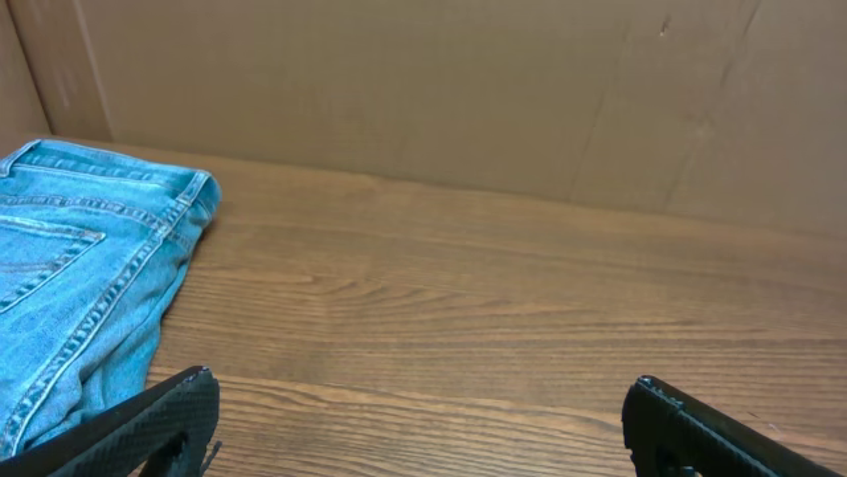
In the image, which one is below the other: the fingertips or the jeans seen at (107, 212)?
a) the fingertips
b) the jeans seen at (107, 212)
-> a) the fingertips
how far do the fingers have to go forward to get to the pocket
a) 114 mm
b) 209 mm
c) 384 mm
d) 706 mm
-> b) 209 mm
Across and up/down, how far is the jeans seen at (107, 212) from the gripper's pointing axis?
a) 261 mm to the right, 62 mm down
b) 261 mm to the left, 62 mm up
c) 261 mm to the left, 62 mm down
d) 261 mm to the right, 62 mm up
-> c) 261 mm to the left, 62 mm down
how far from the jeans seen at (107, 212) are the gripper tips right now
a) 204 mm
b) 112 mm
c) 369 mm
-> c) 369 mm
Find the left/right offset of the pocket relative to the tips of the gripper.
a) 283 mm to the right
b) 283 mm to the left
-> b) 283 mm to the left
